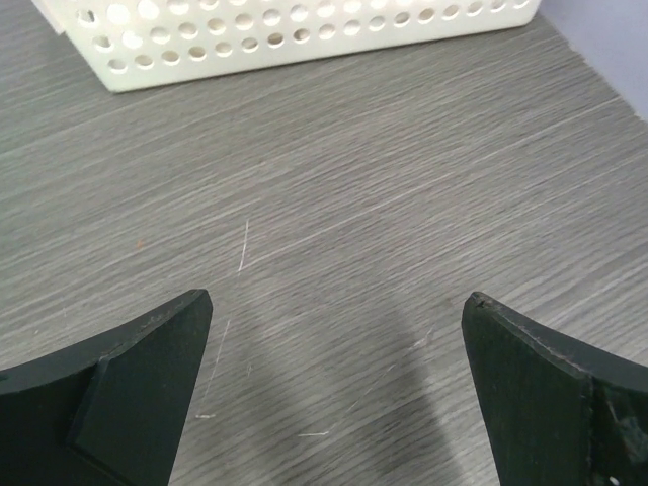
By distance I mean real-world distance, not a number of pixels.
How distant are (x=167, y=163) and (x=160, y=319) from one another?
0.496ft

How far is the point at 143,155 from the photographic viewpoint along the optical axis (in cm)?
24.8

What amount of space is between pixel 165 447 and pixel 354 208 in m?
0.15

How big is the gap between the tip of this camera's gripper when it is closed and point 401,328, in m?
0.06

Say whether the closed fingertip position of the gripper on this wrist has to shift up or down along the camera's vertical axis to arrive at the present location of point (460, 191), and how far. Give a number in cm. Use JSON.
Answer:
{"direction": "up", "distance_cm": 4.7}

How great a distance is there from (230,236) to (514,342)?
0.15m

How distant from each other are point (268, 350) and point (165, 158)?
0.12m

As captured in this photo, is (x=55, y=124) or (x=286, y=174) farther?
(x=55, y=124)

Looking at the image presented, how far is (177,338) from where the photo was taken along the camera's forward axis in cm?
12.4

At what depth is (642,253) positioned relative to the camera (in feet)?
0.69

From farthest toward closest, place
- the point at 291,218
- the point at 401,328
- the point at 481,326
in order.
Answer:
the point at 291,218 > the point at 401,328 > the point at 481,326

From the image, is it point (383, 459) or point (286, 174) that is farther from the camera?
point (286, 174)

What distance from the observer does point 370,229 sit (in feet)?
0.73

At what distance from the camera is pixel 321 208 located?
229mm

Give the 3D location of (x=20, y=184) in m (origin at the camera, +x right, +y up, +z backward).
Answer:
(-0.165, 0.032, -0.243)

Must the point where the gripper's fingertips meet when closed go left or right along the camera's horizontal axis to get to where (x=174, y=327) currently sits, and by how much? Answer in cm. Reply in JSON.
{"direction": "left", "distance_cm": 4.4}

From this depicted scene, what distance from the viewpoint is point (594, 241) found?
215 millimetres

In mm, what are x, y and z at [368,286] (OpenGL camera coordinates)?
(21, -21, -210)

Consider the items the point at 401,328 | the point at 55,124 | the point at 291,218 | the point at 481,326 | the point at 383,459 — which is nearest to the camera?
the point at 481,326

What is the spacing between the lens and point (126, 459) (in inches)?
3.72

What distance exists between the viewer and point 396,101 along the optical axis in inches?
10.13

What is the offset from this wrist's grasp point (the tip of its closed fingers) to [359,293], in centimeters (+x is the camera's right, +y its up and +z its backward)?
(1.4, -0.4, -5.9)

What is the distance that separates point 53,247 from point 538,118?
0.27 meters

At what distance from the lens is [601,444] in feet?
0.23

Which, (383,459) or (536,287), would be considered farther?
(536,287)

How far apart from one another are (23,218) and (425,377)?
21.9cm

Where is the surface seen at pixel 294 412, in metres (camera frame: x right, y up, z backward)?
(-0.013, -0.073, -0.187)
